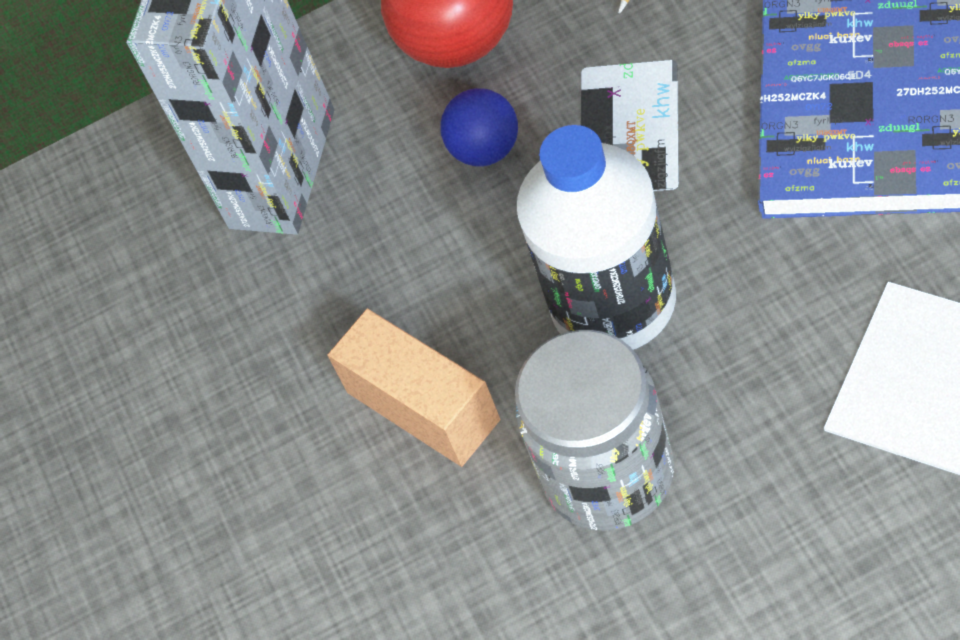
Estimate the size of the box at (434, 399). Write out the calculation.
True size: about 8.9 cm
Opposite edges: (341, 338), (487, 433)
Apparent size = sqrt((487 - 341)^2 + (433 - 338)^2) = 174 px
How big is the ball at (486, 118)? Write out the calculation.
True size: about 4.2 cm
Opposite edges: (451, 154), (506, 99)
Apparent size = sqrt((506 - 451)^2 + (154 - 99)^2) = 78 px
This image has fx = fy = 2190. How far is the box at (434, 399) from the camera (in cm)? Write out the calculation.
Depth = focal length * true size / apparent size = 2190 * 8.9 / 174 = 112.0 cm
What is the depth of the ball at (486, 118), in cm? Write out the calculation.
Depth = focal length * true size / apparent size = 2190 * 4.2 / 78 = 117.9 cm
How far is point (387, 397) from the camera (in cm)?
111.2
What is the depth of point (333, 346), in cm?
117.7
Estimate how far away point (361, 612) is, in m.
1.10
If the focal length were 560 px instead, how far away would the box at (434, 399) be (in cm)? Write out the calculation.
Depth = focal length * true size / apparent size = 560 * 8.9 / 174 = 28.6 cm
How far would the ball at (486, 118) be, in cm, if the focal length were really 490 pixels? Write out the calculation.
Depth = focal length * true size / apparent size = 490 * 4.2 / 78 = 26.4 cm
